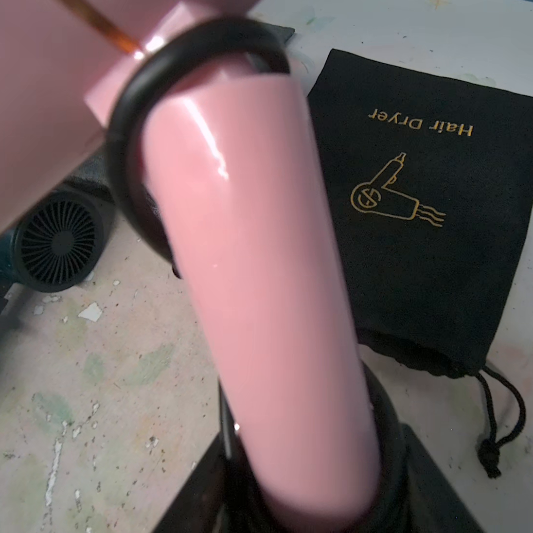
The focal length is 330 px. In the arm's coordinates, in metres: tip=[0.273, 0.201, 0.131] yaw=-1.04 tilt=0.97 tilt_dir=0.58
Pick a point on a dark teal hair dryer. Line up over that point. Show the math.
Dark teal hair dryer: at (56, 242)
Spot straight below the gripper: (320, 443)
Gap right in the picture ~ -0.180 m
Gap up in the picture ~ 0.110 m
Picture right, in the arm's axes = (cos(yaw), sin(yaw)) = (cos(-1.04), sin(-1.04)) = (0.506, -0.862)
Picture up, in the arm's axes = (-sin(yaw), cos(yaw)) = (0.862, 0.506)
Move = gap right * picture right + gap up * picture up = -0.180 * (0.506, -0.862) + 0.110 * (0.862, 0.506) = (0.004, 0.211) m
Goal = tip + move = (0.273, 0.201) + (0.004, 0.211) = (0.277, 0.412) m
Distance to move = sqrt(0.004**2 + 0.211**2) = 0.211 m
Lined up already (within 0.02 m)? 0.211 >= 0.02, so no
